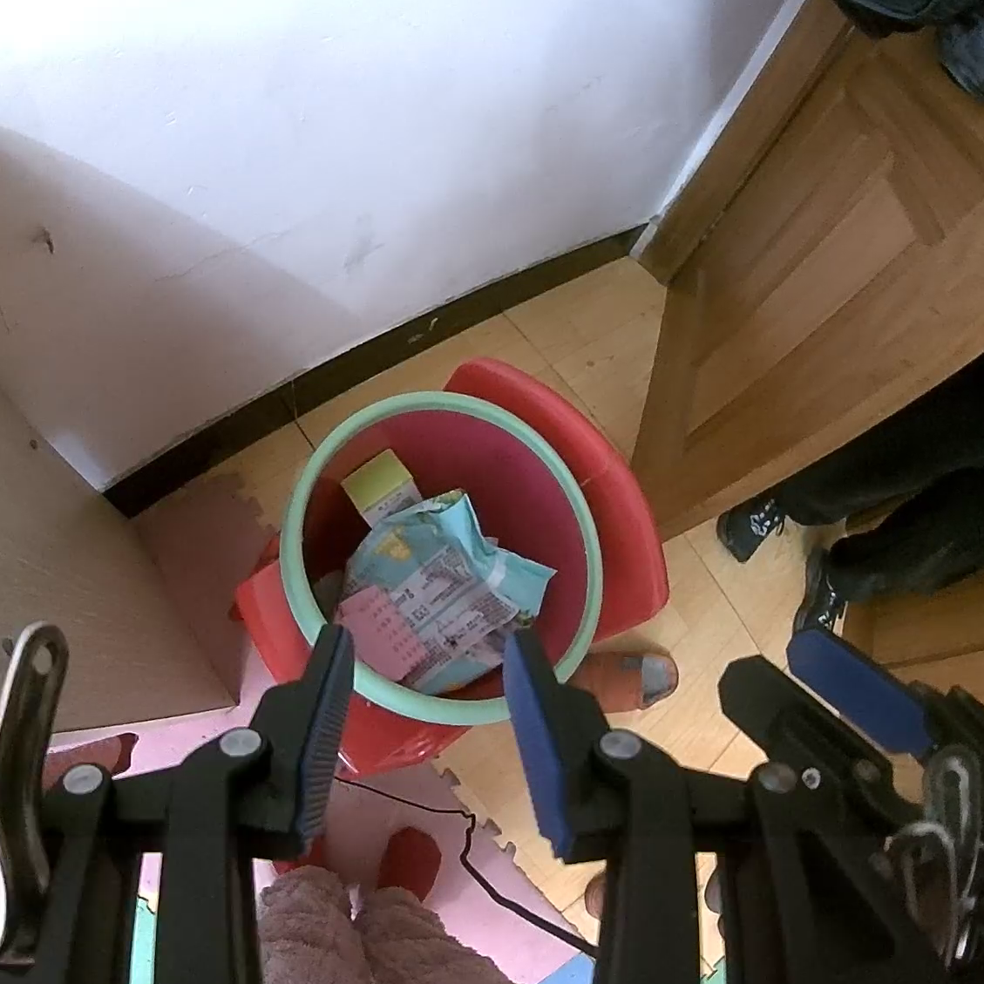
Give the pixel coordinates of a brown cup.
I can't tell, because I don't see any brown cup.
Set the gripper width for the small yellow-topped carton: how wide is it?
5.1 centimetres.
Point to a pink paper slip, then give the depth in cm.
(390,629), 42.2 centimetres
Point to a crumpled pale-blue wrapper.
(447,573)
